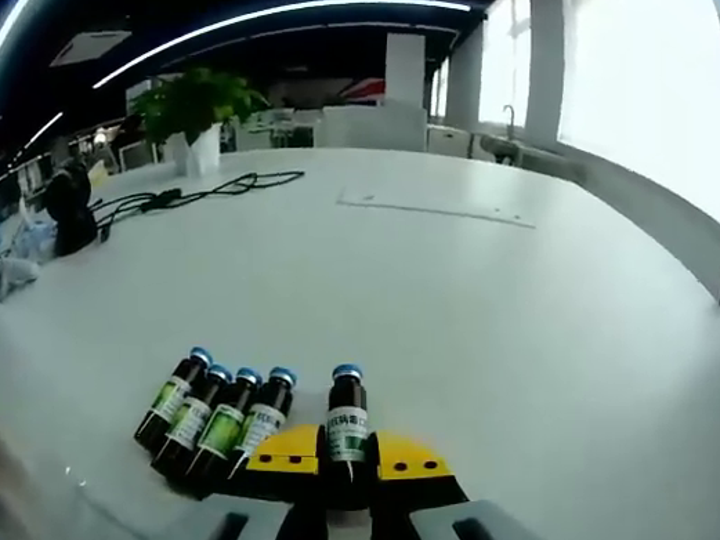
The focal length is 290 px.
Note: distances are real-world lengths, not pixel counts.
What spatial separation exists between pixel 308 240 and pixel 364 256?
0.219 ft

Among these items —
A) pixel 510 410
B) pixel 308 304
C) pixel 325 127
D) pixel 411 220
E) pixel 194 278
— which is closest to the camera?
pixel 510 410

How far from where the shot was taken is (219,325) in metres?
0.190

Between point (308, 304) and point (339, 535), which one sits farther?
point (308, 304)

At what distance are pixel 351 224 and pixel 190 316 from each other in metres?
0.211

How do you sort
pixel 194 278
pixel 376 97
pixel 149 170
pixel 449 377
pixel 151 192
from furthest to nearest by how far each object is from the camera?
pixel 376 97
pixel 149 170
pixel 151 192
pixel 194 278
pixel 449 377

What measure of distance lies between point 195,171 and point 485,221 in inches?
29.01

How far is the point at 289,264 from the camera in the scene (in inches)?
10.40

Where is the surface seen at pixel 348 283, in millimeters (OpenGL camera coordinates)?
(-9, -11, -238)

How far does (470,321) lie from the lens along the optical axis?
19.9cm

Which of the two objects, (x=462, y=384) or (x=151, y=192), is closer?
(x=462, y=384)

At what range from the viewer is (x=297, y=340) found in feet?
0.594

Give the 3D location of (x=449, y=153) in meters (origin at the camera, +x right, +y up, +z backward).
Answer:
(0.868, 1.139, -2.597)

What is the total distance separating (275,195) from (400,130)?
95.1cm

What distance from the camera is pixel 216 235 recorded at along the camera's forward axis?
323 millimetres

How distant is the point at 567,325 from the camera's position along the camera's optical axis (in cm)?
19.3

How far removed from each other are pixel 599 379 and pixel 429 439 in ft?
0.448

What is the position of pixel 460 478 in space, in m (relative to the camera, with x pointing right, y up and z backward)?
(0.047, -0.094, -0.103)

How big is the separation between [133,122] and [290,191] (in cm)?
345.1

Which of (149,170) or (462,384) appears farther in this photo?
(149,170)

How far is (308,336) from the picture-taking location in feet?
0.607

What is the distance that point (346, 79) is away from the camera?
4.755 m

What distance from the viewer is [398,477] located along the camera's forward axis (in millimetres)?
69
